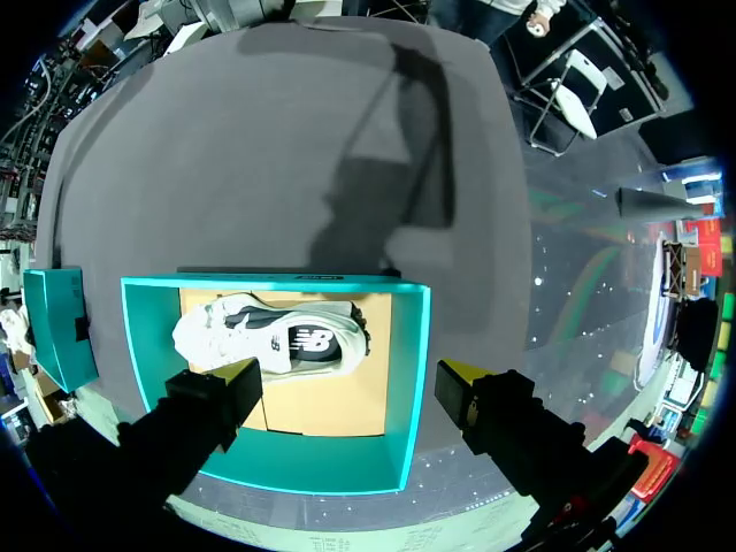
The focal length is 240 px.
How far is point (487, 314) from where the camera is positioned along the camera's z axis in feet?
1.25

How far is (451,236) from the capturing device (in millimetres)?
369

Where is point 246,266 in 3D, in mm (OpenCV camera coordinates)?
(-173, -13, 346)

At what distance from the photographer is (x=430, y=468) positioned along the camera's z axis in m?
1.04

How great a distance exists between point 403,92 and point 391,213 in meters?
0.24

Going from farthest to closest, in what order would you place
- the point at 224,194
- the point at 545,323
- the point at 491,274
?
1. the point at 545,323
2. the point at 491,274
3. the point at 224,194

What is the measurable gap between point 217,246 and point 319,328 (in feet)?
0.69

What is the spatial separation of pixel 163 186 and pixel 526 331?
2.482ft

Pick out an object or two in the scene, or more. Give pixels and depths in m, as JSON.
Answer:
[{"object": "shoe", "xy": [276, 338], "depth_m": 0.260}]

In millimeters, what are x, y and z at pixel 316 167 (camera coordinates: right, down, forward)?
(-66, -166, 348)

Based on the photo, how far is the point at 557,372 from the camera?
3.969 feet

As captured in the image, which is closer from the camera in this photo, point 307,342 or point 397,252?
point 307,342

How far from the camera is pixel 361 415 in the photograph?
0.36 meters

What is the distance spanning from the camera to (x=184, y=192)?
0.33 m

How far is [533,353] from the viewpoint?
3.867ft

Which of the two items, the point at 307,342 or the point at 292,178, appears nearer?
the point at 307,342

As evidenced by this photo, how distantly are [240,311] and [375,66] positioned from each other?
0.49 metres

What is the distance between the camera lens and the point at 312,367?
281 mm
